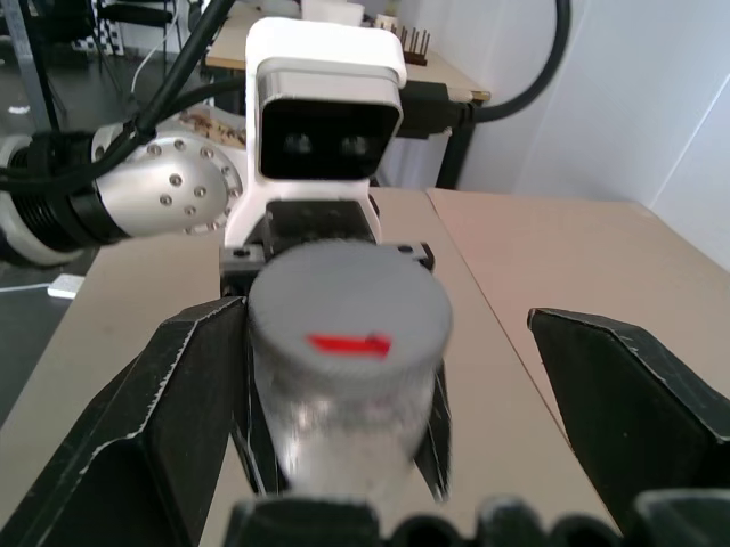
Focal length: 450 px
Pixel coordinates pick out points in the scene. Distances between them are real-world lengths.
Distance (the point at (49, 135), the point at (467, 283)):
40.0 centimetres.
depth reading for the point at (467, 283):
50.0 centimetres.
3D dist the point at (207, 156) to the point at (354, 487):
16.4 centimetres.
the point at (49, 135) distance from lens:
20.7 centimetres.
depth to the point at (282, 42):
11.9 centimetres.
